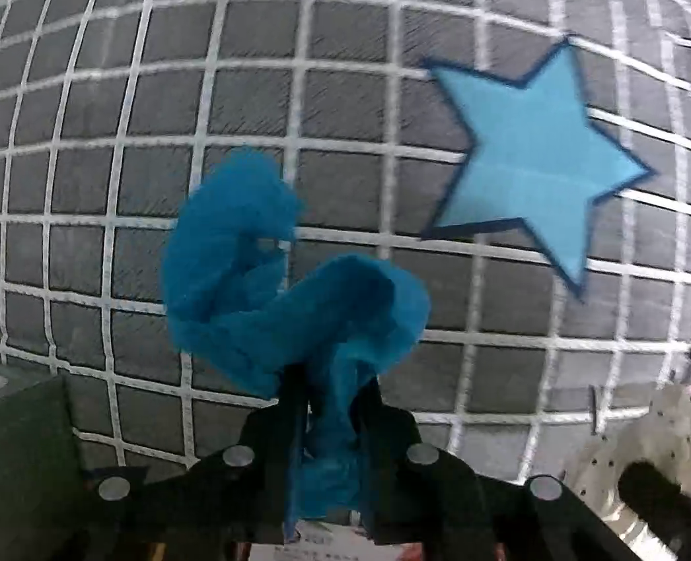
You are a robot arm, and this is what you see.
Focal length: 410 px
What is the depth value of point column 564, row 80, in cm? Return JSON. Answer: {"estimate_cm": 15.4}
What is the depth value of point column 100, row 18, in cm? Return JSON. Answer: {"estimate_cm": 14.8}
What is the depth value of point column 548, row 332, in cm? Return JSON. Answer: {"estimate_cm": 16.2}
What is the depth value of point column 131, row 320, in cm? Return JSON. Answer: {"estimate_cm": 15.9}
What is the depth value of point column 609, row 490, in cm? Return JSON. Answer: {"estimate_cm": 16.8}
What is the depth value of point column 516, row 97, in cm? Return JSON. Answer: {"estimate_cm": 15.5}
